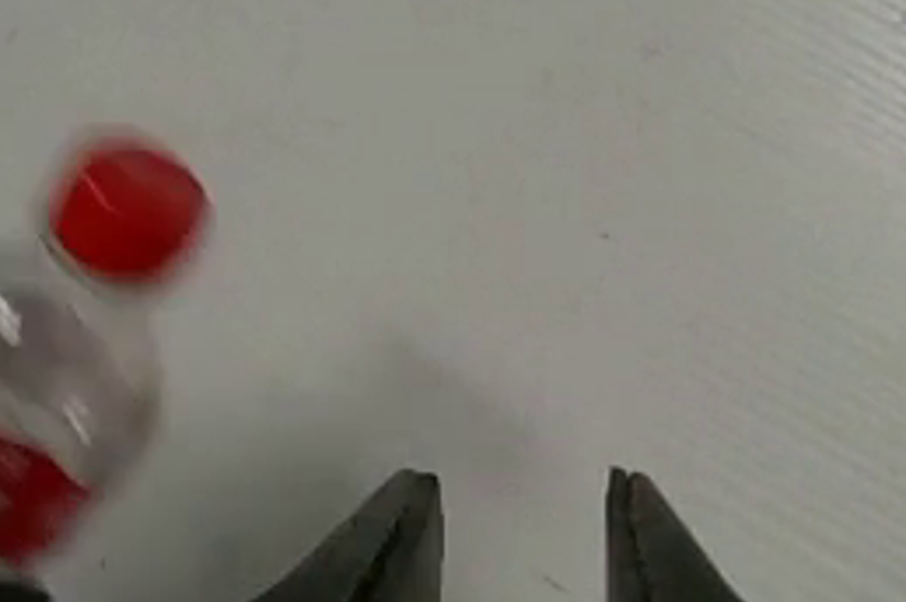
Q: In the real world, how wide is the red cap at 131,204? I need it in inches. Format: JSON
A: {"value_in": 0.9}
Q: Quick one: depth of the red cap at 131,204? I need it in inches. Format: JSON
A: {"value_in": 8.1}
